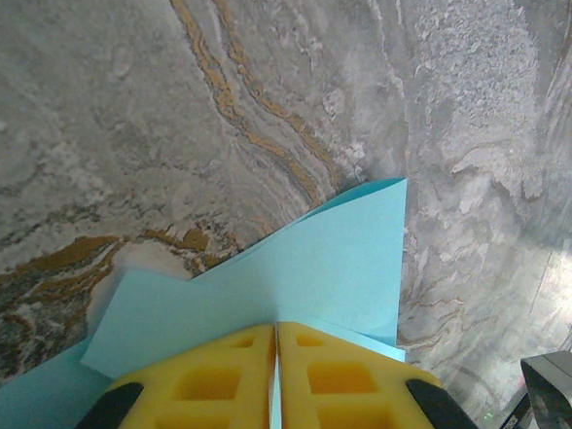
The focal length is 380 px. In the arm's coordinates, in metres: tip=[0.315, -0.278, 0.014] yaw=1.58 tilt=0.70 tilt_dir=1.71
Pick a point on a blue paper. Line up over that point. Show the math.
Blue paper: at (50, 398)
Where the gripper would land: (269, 341)
Gap right in the image: about -0.046 m
Gap up in the image: about 0.014 m (as if seen from straight overhead; perspective puts the point's pixel below the landing spot)
Image right, in the arm's axes = (cos(yaw), sin(yaw)) = (cos(1.58), sin(1.58)) = (-0.009, 1.000)
Image up, in the arm's axes = (-sin(yaw), cos(yaw)) = (-1.000, -0.009)
Move = gap right * image right + gap up * image up = -0.046 * (-0.009, 1.000) + 0.014 * (-1.000, -0.009) = (-0.014, -0.046) m
Target = tip + move = (0.315, -0.278) + (-0.014, -0.046) = (0.301, -0.324) m
Length of the move = sqrt((-0.014)^2 + (-0.046)^2) = 0.048 m
Lined up before moving (within 0.02 m)? 0.048 >= 0.02, so no
